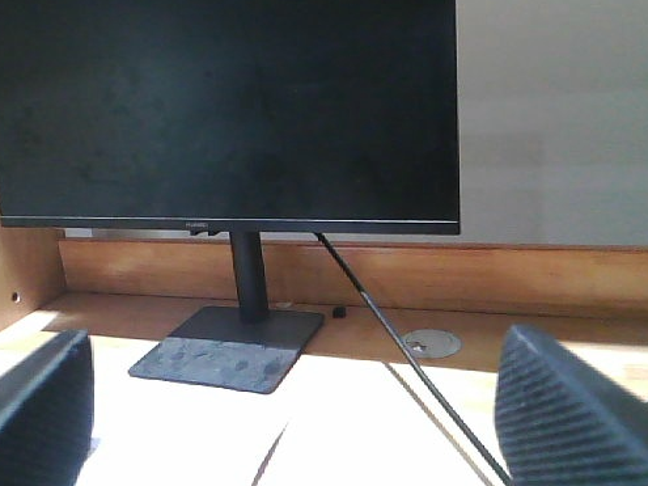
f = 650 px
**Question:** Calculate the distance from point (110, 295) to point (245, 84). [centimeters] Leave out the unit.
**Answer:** 48.2

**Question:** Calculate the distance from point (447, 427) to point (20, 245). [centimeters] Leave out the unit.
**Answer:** 63.6

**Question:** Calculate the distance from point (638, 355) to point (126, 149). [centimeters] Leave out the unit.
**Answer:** 55.6

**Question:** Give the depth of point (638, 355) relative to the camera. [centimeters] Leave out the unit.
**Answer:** 65.8

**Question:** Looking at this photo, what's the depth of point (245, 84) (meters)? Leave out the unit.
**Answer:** 0.615

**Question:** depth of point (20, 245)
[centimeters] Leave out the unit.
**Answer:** 89.5

